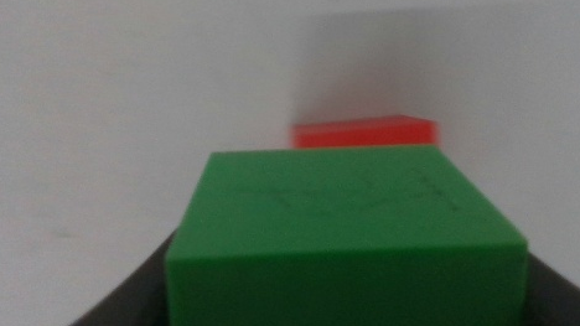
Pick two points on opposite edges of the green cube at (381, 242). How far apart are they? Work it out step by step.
Actual size ≈ 5.7 cm
Edge pixels: (174, 242), (526, 242)
Size in the image = 526 − 174 = 352 px
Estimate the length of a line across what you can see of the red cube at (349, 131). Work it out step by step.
Actual size ≈ 6.3 cm
Edge pixels: (291, 134), (436, 128)
Size in the image = √((436 − 291)² + (134 − 128)²) = 145 px
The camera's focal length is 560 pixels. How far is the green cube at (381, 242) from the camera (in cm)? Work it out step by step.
Depth = focal length × actual size ÷ size in the image = 560 × 5.7 ÷ 352 = 9.1 cm
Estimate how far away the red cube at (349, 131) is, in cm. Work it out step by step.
Depth = focal length × actual size ÷ size in the image = 560 × 6.3 ÷ 145 = 24.3 cm
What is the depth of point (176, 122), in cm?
23.6
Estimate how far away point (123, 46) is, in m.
0.23
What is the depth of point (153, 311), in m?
0.08
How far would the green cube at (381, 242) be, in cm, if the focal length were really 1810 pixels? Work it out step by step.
Depth = focal length × actual size ÷ size in the image = 1810 × 5.7 ÷ 352 = 29.3 cm
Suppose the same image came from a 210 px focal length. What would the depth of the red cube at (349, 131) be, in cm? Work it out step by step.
Depth = focal length × actual size ÷ size in the image = 210 × 6.3 ÷ 145 = 9.1 cm
